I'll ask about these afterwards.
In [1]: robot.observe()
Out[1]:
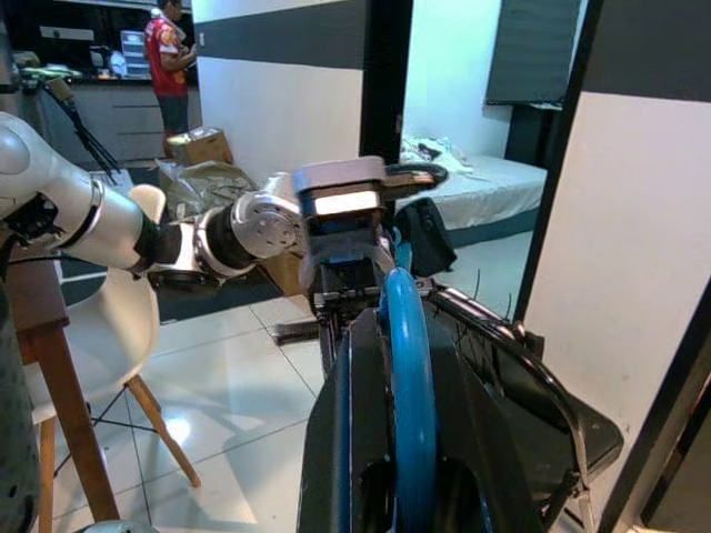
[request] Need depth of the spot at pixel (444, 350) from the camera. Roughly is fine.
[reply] 8 cm
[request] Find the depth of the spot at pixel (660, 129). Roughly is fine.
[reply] 81 cm
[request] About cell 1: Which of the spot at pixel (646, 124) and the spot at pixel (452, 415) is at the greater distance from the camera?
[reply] the spot at pixel (646, 124)
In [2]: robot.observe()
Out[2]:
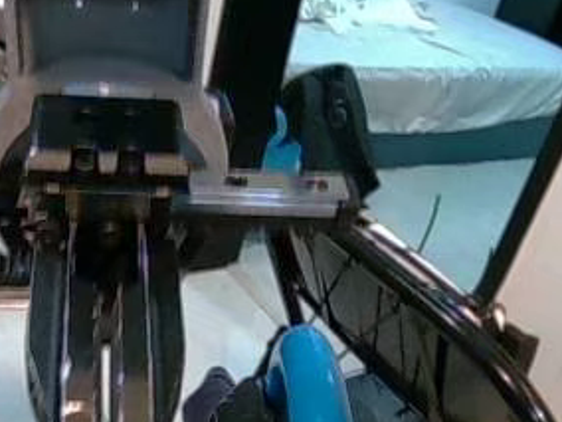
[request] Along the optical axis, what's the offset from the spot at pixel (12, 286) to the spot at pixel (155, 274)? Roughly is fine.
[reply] -4 cm
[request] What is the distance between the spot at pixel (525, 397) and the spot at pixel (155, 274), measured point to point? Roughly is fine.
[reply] 55 cm
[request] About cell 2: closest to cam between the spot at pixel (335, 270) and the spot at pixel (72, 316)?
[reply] the spot at pixel (72, 316)
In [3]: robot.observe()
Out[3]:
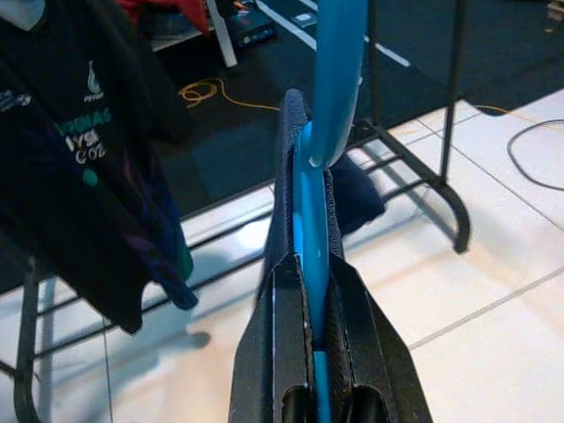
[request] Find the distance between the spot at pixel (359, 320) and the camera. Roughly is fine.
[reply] 8 cm
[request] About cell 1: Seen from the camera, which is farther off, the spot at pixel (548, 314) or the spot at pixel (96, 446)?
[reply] the spot at pixel (548, 314)
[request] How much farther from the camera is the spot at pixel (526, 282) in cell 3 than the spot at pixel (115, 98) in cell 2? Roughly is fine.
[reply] 78 cm
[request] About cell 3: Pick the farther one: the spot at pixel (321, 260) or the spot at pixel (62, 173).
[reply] the spot at pixel (62, 173)
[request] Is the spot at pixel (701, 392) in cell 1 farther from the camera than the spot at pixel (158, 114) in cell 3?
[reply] yes
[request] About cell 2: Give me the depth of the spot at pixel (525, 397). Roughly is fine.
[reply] 65 cm
